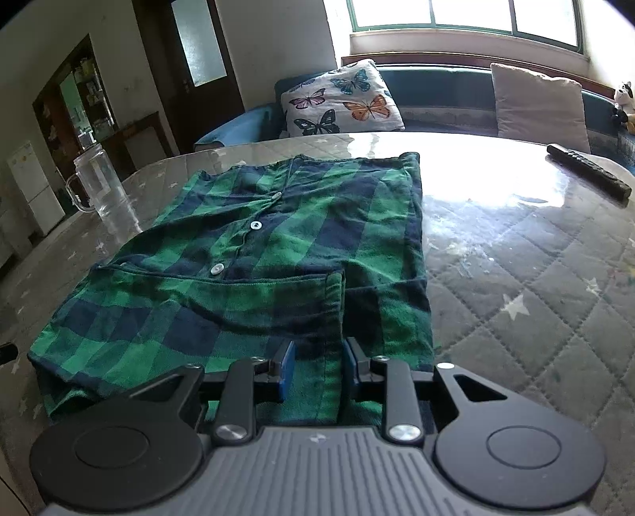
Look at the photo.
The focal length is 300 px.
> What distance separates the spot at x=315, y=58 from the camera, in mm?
~1572 mm
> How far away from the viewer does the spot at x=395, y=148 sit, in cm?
~40.8 cm
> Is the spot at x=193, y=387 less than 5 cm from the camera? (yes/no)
no
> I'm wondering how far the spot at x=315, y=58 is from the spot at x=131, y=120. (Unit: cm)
~202.2 cm
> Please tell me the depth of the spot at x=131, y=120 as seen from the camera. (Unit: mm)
~2272 mm
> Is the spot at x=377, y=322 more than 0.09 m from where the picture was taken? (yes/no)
yes
